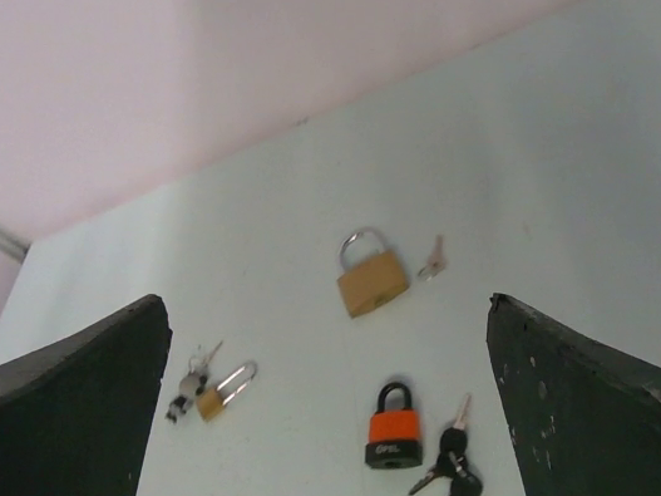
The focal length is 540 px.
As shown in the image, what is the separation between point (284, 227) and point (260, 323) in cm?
13.5

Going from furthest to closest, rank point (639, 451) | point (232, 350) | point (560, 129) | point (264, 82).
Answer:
point (264, 82)
point (232, 350)
point (560, 129)
point (639, 451)

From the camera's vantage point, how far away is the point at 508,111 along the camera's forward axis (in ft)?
2.010

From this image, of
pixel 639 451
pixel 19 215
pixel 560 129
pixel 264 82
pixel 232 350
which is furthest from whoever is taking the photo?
pixel 19 215

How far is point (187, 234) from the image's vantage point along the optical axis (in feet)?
2.567

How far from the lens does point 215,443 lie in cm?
54.5

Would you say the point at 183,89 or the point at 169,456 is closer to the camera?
the point at 169,456

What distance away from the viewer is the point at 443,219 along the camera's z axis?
568 mm

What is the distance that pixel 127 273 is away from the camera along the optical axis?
798 mm

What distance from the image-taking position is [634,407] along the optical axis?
78 mm

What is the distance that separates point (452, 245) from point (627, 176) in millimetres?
171

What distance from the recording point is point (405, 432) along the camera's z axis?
43.6 centimetres

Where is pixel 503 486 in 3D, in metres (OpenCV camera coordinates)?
(0.128, 0.176, 0.398)

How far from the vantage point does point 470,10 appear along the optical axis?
2.232 feet

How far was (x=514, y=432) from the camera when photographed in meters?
0.130

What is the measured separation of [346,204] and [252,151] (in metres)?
0.239

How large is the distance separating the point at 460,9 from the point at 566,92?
186 mm

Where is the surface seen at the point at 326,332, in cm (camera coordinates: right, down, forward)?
(-0.4, 8.7, 55.7)

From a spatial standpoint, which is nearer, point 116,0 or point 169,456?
point 169,456

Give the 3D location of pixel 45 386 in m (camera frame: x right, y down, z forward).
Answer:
(-0.045, 0.022, 0.086)

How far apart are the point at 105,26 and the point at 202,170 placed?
250 millimetres

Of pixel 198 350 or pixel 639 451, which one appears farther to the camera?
pixel 198 350

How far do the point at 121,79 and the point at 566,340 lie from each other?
0.780m
